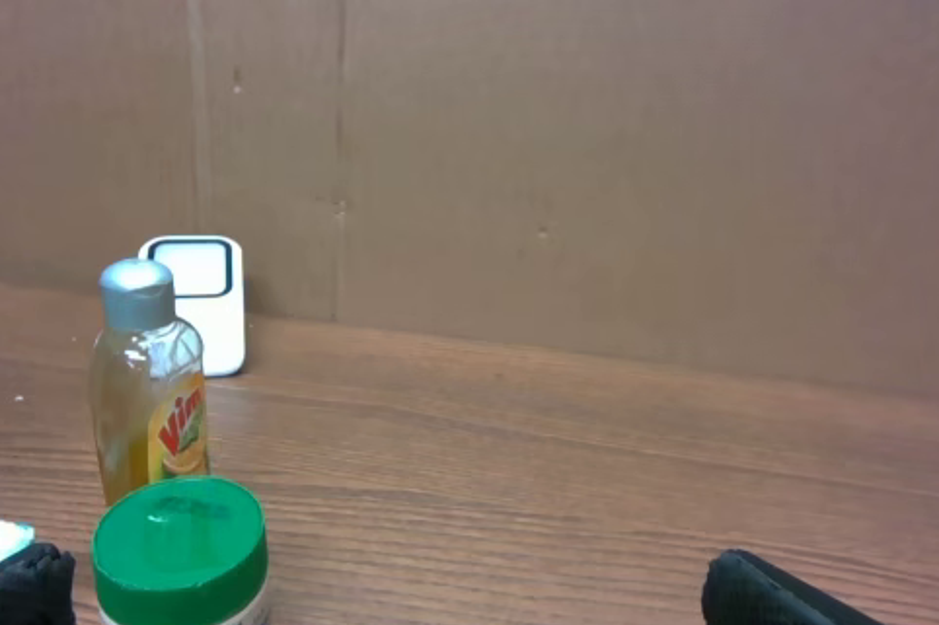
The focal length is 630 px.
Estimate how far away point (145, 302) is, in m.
0.28
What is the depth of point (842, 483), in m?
0.45
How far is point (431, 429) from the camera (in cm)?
47.8
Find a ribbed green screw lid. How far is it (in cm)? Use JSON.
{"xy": [182, 532], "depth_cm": 24.6}
